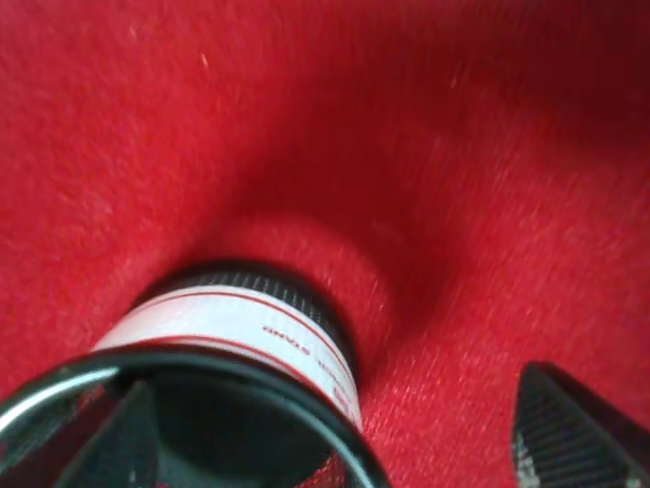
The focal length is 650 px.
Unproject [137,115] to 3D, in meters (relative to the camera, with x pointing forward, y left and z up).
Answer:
(0.195, 0.056, 0.038)

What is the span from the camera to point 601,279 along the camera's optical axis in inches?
8.05

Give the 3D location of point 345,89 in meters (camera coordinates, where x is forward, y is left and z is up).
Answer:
(0.191, -0.006, 0.045)

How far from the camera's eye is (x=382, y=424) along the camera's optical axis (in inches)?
8.57

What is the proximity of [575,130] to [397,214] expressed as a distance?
56 mm

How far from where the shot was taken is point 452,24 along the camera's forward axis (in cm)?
18.6

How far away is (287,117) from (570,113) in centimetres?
8.2

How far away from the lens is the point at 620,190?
19.6cm

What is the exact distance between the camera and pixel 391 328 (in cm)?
20.9

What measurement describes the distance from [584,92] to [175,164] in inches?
4.77

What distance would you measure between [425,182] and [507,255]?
0.034 m

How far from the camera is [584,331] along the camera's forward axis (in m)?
0.210

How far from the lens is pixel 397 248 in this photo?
202 mm

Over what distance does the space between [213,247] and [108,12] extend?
0.075 m

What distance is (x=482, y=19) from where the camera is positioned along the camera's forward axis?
18.5 cm

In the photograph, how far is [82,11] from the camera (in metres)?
0.189

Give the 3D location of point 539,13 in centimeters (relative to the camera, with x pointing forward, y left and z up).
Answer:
(18.5, -6.0, 6.4)

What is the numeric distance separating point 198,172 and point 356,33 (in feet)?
0.204
